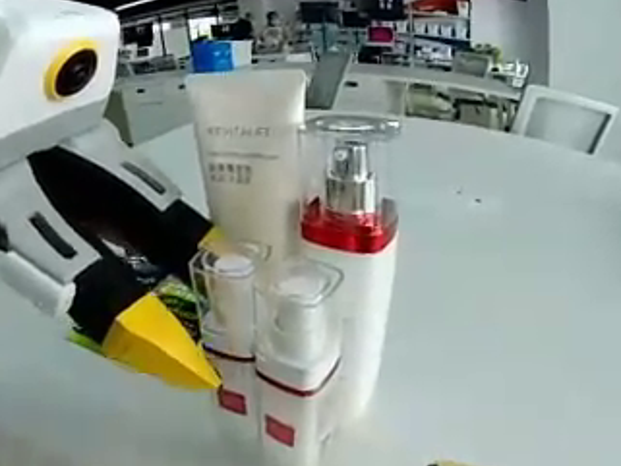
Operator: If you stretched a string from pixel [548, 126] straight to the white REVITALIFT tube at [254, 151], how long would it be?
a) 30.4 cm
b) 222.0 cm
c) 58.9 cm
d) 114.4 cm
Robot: d)
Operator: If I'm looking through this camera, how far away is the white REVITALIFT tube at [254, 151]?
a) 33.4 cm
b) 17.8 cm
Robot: b)
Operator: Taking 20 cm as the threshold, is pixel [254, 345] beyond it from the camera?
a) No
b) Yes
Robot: a)
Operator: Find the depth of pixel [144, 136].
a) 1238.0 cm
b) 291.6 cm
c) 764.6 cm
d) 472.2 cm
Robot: b)
